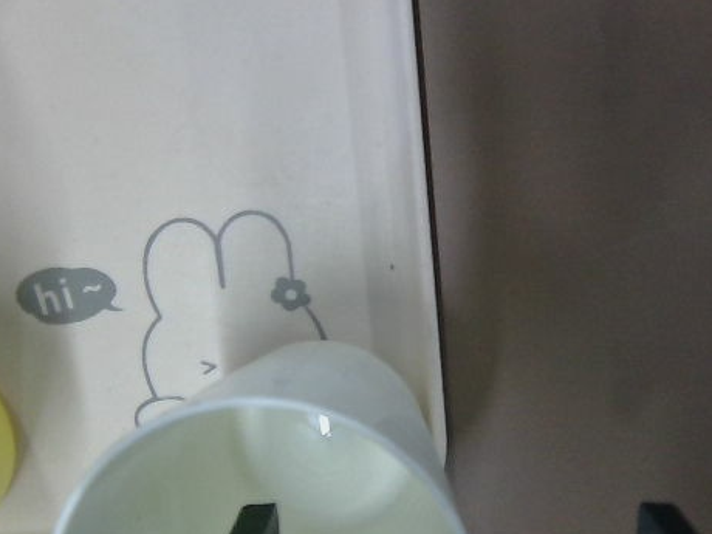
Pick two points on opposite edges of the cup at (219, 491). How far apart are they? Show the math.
Physical span ≈ 6.4 cm
Opposite edges: (76, 491), (449, 491)
Span in the image = 449 − 76 = 373 px
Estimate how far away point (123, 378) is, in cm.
20.7
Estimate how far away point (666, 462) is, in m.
0.211
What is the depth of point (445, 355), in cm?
20.6
